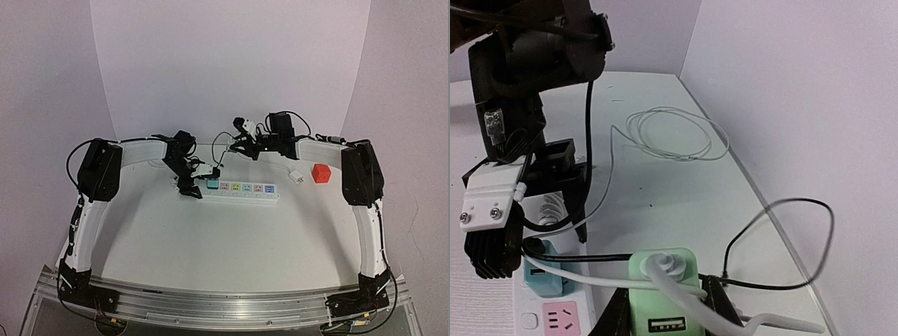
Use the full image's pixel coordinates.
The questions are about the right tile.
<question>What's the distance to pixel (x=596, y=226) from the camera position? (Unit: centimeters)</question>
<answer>about 28.8 centimeters</answer>
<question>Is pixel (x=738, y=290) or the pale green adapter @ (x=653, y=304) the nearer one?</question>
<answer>the pale green adapter @ (x=653, y=304)</answer>
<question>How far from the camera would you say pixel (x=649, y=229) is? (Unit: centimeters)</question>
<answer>about 30.4 centimeters</answer>
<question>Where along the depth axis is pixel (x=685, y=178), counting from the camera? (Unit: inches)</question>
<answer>about 15.2 inches</answer>
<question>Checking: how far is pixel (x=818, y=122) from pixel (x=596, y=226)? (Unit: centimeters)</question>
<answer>about 33.1 centimeters</answer>
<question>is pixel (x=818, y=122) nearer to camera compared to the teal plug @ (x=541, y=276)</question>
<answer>no</answer>
